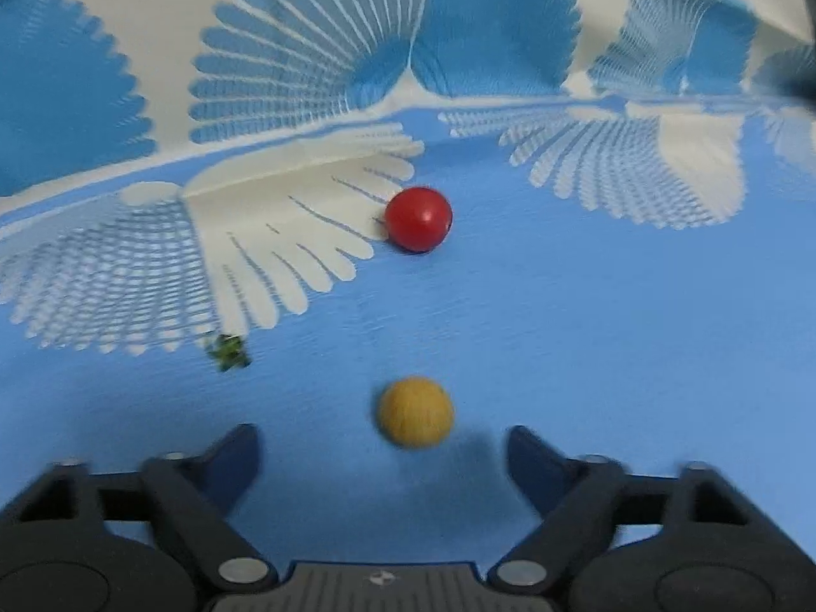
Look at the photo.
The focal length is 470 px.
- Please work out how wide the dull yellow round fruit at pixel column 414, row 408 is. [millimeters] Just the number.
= 27
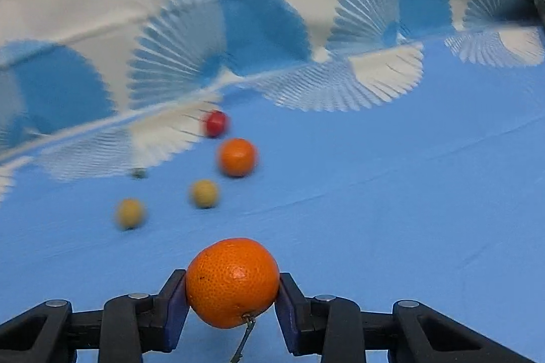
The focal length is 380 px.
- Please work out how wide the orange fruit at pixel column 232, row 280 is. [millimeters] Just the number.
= 33
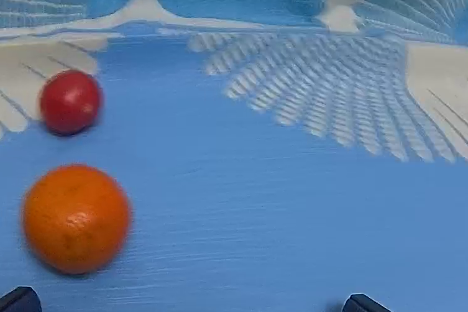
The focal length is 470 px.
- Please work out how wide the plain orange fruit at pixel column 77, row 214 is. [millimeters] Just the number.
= 36
